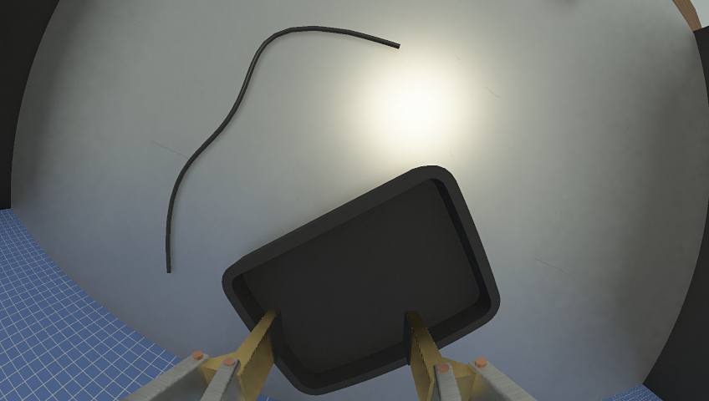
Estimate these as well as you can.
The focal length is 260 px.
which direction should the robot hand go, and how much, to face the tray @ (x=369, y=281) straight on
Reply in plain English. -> Go 1.5 cm right and 1.4 cm up.
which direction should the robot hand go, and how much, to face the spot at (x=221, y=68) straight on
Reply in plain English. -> Go 8.9 cm left and 16.1 cm up.
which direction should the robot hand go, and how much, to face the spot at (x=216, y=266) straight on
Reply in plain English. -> Go 9.4 cm left and 1.9 cm up.
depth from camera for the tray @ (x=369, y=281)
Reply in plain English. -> I'd estimate 16.6 cm.
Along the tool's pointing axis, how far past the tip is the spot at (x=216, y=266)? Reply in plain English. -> Close to 3.8 cm.
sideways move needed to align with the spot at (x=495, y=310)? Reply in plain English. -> Maybe 10.1 cm right.
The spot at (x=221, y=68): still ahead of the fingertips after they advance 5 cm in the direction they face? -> No.
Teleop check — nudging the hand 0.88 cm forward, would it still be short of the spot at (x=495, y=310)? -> Yes.
